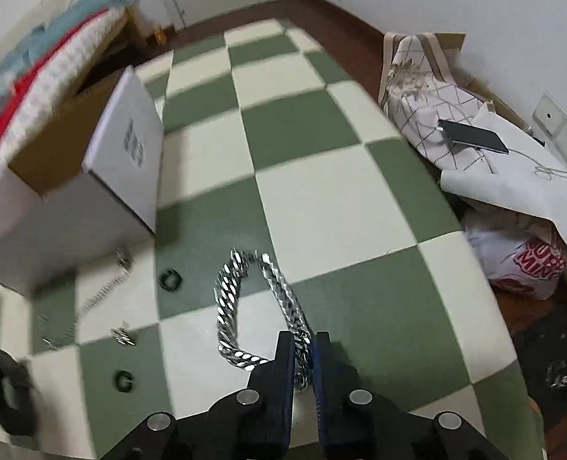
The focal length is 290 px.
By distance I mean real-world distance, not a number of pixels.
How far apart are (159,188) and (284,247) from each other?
110mm

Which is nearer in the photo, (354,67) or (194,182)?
(194,182)

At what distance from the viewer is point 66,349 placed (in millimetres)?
150

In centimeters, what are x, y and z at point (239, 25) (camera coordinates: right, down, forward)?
(-29.8, -130.5, 147.9)

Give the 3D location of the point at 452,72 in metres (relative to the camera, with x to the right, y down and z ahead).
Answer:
(0.435, -0.441, 0.593)

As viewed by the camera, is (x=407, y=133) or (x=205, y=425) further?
(x=407, y=133)

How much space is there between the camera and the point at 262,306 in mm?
143

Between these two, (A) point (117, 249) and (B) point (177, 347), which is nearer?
(B) point (177, 347)

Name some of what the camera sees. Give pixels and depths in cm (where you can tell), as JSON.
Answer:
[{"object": "chunky silver chain", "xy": [230, 304]}, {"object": "phone", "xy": [474, 136], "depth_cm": 47.7}, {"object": "plastic bag", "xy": [525, 267], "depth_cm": 38.7}]

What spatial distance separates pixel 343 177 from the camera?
17.4 centimetres

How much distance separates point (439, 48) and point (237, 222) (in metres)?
0.703

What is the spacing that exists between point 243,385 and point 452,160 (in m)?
0.553

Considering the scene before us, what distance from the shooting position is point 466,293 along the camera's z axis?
0.126m

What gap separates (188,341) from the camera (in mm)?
140

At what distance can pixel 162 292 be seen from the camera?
0.515 feet

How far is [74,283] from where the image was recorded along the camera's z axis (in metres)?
0.175

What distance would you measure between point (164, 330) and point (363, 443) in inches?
4.94

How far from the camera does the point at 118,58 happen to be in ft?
5.602
